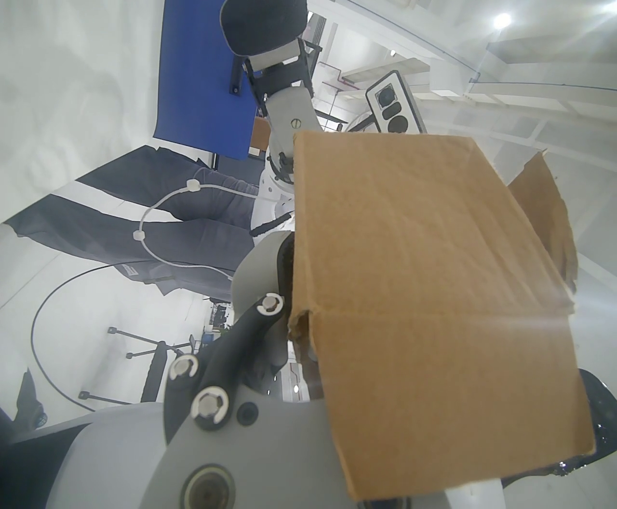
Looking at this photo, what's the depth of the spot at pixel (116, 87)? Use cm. 28.8 cm
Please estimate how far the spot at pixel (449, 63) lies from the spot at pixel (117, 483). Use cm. 798.6 cm
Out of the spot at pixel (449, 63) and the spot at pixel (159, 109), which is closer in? the spot at pixel (159, 109)
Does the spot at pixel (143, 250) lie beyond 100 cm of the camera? no
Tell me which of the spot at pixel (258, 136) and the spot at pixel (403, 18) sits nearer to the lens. the spot at pixel (258, 136)
